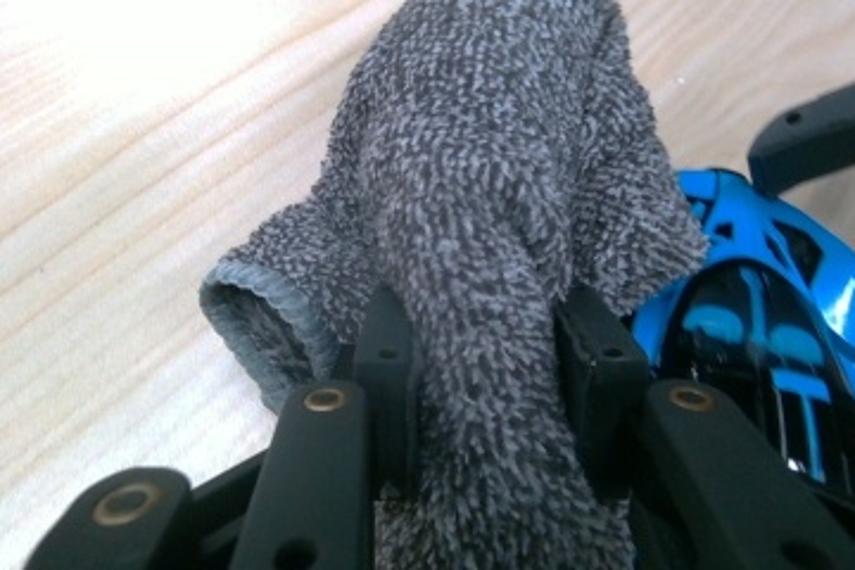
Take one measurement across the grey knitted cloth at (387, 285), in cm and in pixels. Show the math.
Real size ~ 8.4 cm
Edge pixels: (203, 285), (661, 285)
Size in pixels = 661 - 203 = 458 px
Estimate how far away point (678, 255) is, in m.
0.094
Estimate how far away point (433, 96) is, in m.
0.083
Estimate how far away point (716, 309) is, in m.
0.111
